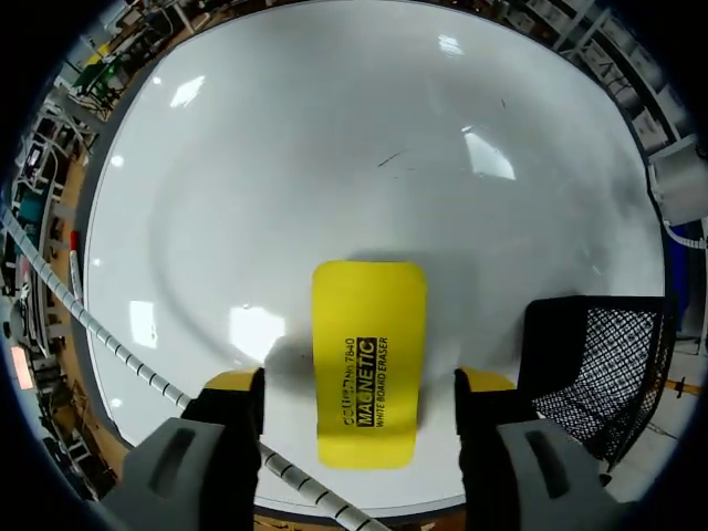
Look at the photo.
Prompt: Ranking point (x=259, y=165) and the flat yellow eraser at (x=370, y=321) by distance from the camera, which comes out farther?
(A) point (x=259, y=165)
(B) the flat yellow eraser at (x=370, y=321)
Response: A

Prompt: What's the depth to point (x=483, y=375)?
(A) 4 cm
(B) 16 cm
(C) 8 cm
Response: C

Prompt: Point (x=396, y=83) — depth?
(A) 13 cm
(B) 8 cm
Response: A

Prompt: What's the range from the camera to point (x=449, y=446)?
(A) 6 cm
(B) 3 cm
(C) 12 cm
Response: C

Prompt: Say whether point (x=520, y=251) is located less than 17 cm from the camera that shot this.
(A) Yes
(B) No
Response: A

Prompt: Depth reading at point (x=402, y=147)?
(A) 7 cm
(B) 4 cm
(C) 13 cm
(D) 23 cm
Response: C

Prompt: Give the 3D distance separating point (x=396, y=83) and the flat yellow eraser at (x=370, y=321).
(A) 17 cm
(B) 9 cm
Response: A

Prompt: In this picture, how far from the camera is point (x=245, y=217)?
(A) 27 cm
(B) 13 cm
Response: B

